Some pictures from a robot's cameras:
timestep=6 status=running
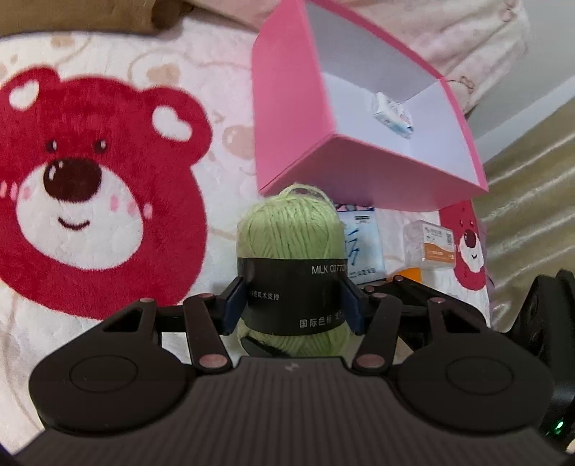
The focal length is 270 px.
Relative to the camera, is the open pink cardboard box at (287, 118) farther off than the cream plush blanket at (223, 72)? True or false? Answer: False.
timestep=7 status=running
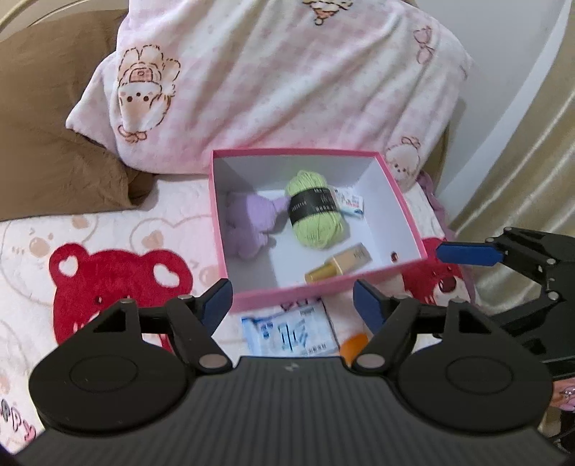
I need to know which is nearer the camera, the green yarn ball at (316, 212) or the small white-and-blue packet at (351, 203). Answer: The green yarn ball.
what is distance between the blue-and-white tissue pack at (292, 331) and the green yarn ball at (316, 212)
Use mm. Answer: Around 172 millimeters.
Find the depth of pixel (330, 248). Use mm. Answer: Around 438 millimeters.
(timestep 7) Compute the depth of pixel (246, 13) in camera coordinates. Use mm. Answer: Around 258 millimeters.
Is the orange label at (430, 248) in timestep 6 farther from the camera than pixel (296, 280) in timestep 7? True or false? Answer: False.
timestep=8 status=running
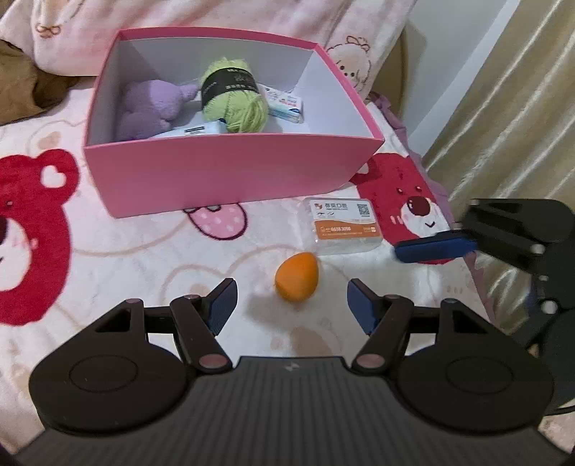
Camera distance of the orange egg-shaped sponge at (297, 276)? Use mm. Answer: Around 234 millimeters.
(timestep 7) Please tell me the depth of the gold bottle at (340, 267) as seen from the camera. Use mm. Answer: Around 390 millimeters.
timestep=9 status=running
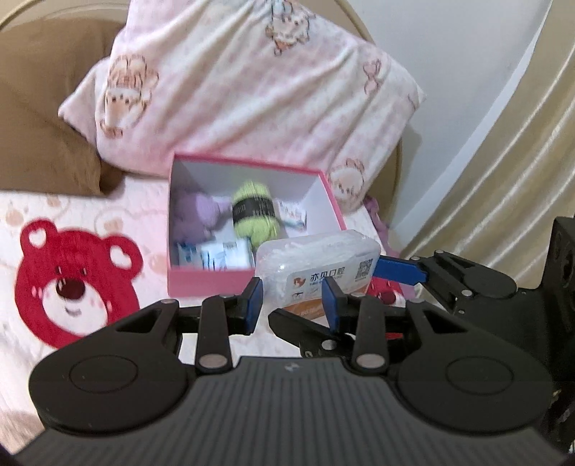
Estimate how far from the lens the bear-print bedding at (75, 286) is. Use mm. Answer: Around 291 millimeters.
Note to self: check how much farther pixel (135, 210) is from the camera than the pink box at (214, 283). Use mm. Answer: Around 72 millimeters.
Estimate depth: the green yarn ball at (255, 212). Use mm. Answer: Around 433 millimeters.
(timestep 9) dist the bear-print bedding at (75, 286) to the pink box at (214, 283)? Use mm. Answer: Around 219 millimeters.
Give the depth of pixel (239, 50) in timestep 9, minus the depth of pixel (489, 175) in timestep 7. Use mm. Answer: -266 millimeters.
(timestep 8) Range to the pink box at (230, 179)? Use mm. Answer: Around 239 millimeters.
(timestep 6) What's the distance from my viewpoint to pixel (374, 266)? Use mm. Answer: Around 270 millimeters.
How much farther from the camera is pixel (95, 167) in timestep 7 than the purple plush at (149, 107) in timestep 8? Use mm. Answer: 53 millimeters.
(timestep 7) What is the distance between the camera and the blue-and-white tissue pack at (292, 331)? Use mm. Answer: Around 340 millimeters.
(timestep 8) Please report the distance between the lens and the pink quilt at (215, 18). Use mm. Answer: Around 281 millimeters.
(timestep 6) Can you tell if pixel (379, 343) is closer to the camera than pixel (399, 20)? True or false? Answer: True.
